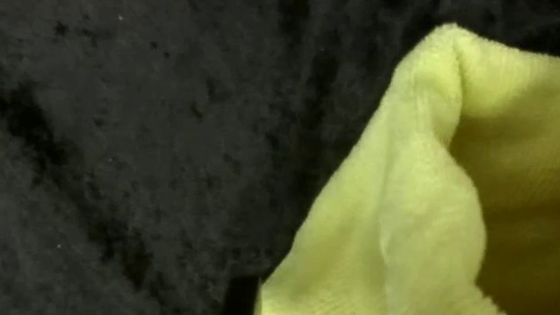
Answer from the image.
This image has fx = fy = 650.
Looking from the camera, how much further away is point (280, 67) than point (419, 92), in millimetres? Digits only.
30
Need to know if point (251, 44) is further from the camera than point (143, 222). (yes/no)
no
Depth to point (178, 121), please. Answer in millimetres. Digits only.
194
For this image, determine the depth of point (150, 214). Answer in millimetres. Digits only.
208
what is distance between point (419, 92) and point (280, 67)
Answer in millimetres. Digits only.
46
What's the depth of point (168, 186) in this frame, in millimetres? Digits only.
204
